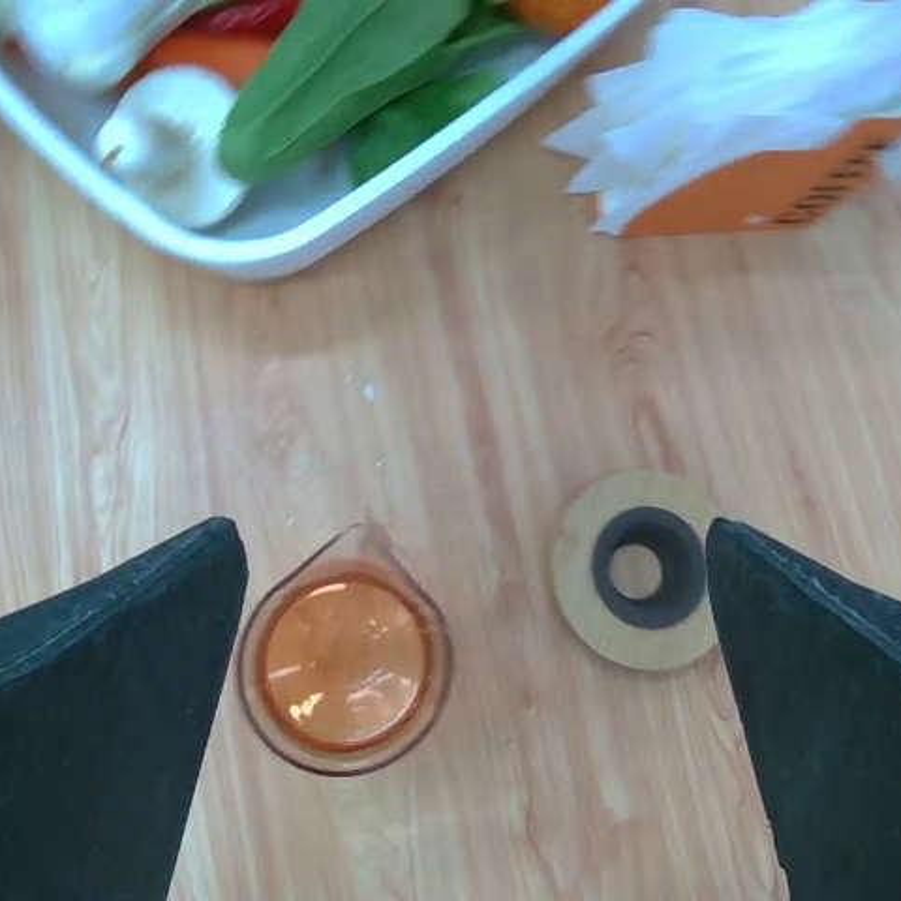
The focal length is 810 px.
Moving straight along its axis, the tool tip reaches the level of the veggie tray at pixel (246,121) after 252 millimeters.
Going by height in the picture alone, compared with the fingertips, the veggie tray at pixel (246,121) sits higher.
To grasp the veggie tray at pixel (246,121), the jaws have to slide left.
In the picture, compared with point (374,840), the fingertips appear higher.
